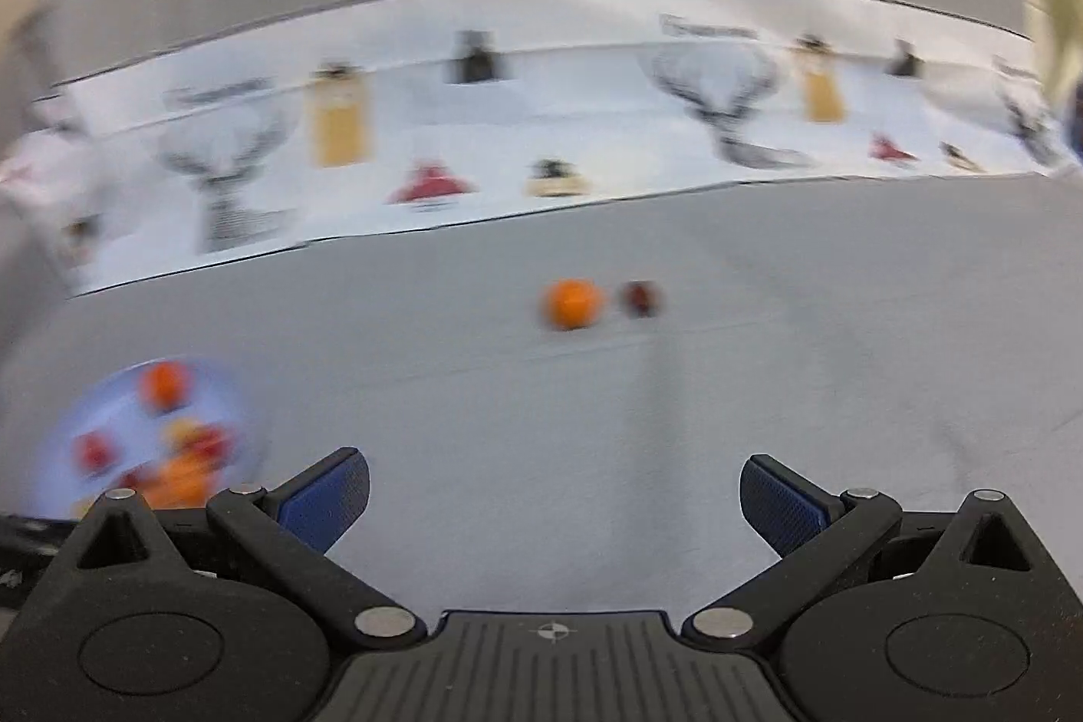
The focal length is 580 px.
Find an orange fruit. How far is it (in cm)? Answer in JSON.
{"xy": [571, 303], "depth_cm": 42.5}
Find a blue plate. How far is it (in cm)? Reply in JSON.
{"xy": [110, 407], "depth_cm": 34.9}
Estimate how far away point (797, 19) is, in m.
0.627
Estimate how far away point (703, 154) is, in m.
0.638
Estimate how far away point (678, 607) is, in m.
0.255
